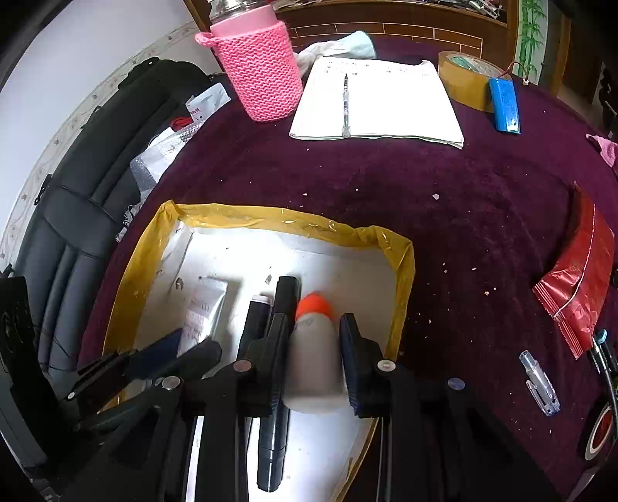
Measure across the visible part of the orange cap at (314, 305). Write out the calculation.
Physical span ≈ 1.9 cm
Endpoints: (297, 306), (330, 305)
Span in pixels = sqrt((330 - 297)^2 + (306 - 305)^2) = 33 px
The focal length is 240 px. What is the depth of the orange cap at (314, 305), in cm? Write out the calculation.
Depth = focal length * physical span / span in pixels = 240 * 1.9 / 33 = 13.8 cm
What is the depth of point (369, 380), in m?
0.07
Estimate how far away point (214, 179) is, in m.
0.22
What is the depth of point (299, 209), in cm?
18.3
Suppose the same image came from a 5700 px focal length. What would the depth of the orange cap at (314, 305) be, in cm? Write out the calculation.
Depth = focal length * physical span / span in pixels = 5700 * 1.9 / 33 = 328.2 cm
